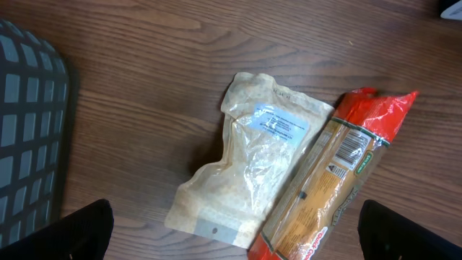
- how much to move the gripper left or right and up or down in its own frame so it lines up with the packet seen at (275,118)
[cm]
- right: 5.3 centimeters and down: 3.9 centimeters
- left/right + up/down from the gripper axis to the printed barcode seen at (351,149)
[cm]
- right: 13.9 centimeters and down: 6.6 centimeters
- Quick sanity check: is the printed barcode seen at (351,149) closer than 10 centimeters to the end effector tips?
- nope
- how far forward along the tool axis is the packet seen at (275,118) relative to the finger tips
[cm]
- 19.3 centimeters
